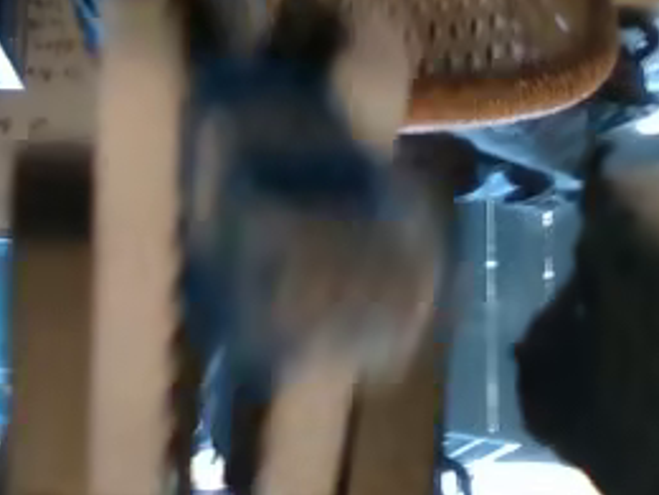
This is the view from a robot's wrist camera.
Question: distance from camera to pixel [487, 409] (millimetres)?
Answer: 3424

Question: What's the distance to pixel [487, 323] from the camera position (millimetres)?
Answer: 3475

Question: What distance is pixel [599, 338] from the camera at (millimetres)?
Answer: 111

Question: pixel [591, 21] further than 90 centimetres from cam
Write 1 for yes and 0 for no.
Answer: 1

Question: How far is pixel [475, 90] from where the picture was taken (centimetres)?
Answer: 139.4

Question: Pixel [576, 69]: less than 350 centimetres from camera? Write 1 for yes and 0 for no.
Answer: 1

